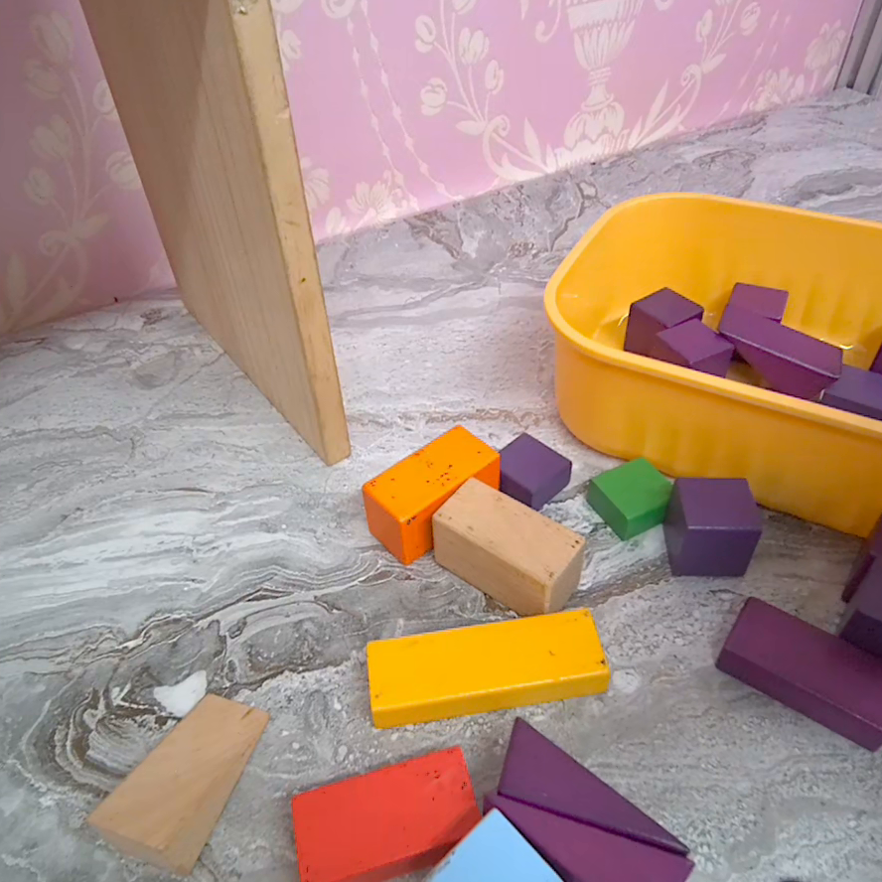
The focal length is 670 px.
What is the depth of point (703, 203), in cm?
37.8
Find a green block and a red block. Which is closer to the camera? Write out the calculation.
Green block: pixel (628, 492), depth ≈ 30.8 cm
Red block: pixel (382, 823), depth ≈ 21.9 cm
Comparison: 21.9 < 30.8
Closer to the camera: red block
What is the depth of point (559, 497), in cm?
33.0
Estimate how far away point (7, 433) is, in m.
0.382
